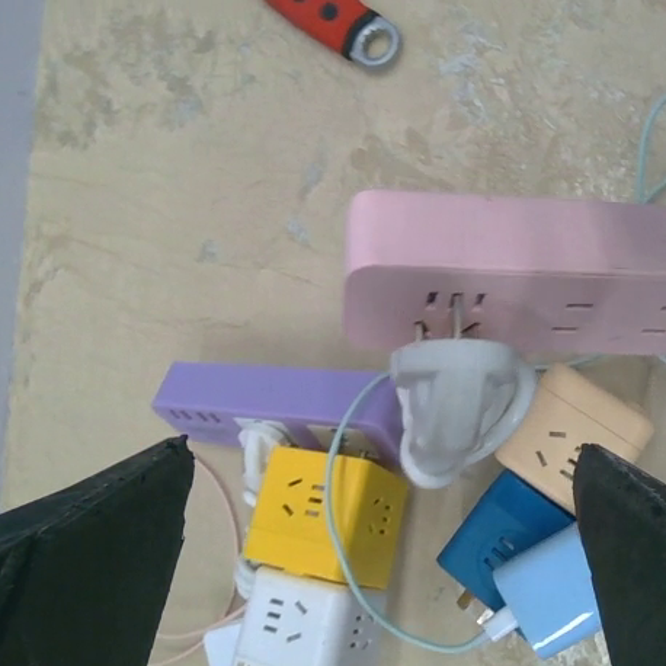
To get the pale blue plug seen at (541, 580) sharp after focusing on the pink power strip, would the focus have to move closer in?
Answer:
No.
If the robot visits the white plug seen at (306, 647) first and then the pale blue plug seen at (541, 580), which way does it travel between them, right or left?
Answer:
Right.
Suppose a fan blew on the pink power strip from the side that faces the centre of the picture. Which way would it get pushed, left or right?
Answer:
Right.
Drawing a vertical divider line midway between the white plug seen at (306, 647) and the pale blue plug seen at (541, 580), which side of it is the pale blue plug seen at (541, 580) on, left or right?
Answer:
Right.
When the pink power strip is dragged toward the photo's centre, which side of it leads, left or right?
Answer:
Left.
